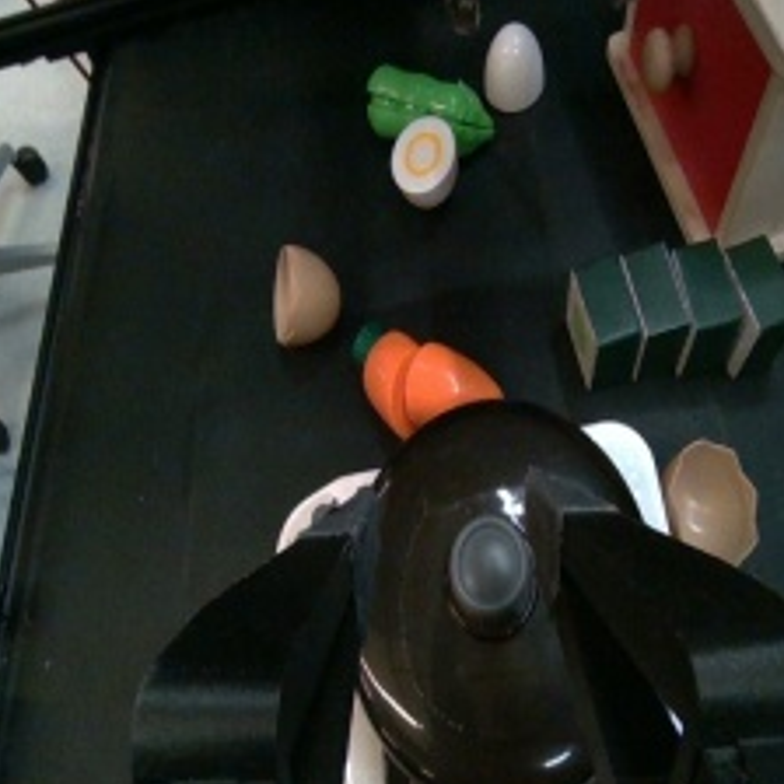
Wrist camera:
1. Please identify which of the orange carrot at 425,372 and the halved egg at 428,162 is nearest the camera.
The orange carrot, by the look of it.
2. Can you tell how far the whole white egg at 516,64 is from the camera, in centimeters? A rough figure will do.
Maybe 34 cm.
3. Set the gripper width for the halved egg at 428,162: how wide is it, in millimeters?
Roughly 39 mm.
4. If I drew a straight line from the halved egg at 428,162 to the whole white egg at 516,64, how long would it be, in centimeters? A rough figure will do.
Straight line: 8 cm.
